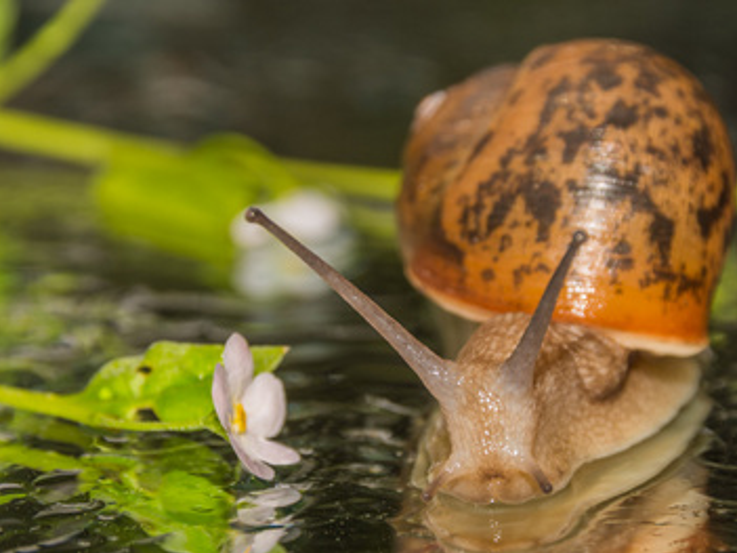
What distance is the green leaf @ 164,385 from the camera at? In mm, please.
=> 164
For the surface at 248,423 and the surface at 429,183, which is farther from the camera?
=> surface at 429,183
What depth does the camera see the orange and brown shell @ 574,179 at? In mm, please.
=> 179
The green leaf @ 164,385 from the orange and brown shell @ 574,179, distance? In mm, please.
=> 42
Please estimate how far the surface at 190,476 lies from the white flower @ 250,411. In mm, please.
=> 7
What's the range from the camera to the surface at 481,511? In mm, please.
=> 155
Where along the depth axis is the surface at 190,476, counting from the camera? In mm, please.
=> 163
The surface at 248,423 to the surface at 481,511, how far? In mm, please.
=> 21
